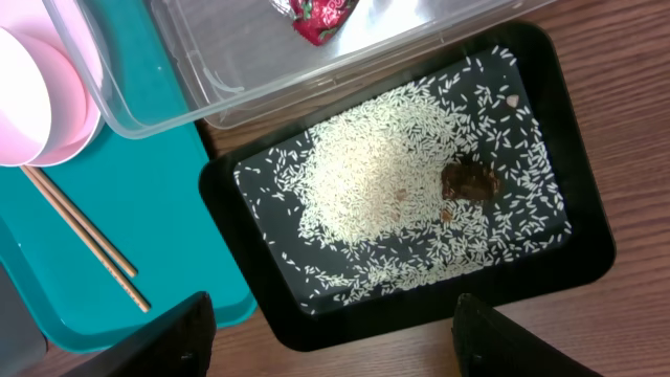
| the black tray @ x=559, y=268 longest dimension | 11 inches |
| camera range to the black tray @ x=559, y=268 | 10 inches |
| breadth of the black tray @ x=559, y=268 | 8 inches |
